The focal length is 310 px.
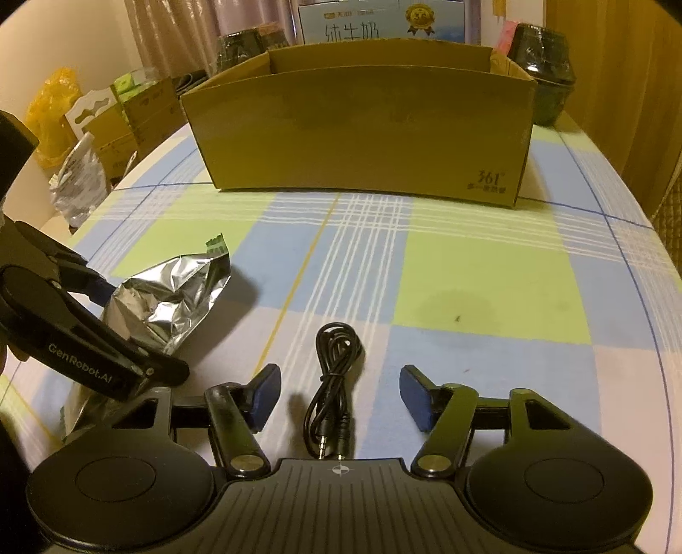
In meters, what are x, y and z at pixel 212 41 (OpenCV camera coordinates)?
(-0.618, -1.240, 1.106)

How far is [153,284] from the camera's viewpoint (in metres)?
0.17

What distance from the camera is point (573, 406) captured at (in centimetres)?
14.8

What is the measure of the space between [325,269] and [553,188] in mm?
274

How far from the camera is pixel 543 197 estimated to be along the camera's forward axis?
0.28m

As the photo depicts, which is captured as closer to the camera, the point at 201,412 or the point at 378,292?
the point at 201,412

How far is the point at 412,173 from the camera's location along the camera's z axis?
0.27 meters

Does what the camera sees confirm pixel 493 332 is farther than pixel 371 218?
No

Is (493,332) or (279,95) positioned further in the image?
(279,95)

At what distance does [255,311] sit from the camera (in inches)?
8.92

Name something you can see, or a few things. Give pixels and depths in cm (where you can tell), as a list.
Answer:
- bag (170, 298): 16.6 cm
- coiled black audio cable (336, 362)
- milk carton case (375, 25): 37.5 cm
- open cardboard box (362, 132): 25.2 cm

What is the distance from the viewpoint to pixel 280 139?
0.28 metres

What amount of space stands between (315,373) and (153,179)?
1.406ft

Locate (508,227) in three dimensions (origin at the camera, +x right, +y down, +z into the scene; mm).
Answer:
(151, -60, 253)

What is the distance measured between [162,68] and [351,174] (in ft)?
6.17

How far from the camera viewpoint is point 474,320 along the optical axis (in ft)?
0.65

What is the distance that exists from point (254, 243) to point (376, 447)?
7.82 inches

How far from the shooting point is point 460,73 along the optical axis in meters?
0.19
